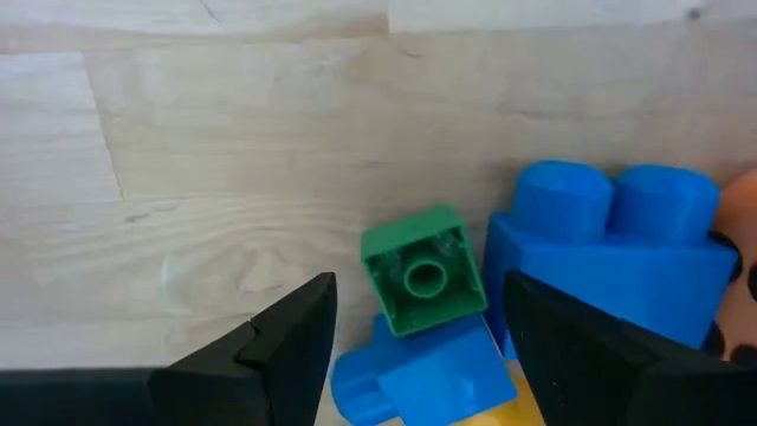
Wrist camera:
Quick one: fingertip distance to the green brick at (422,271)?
0.3 inches
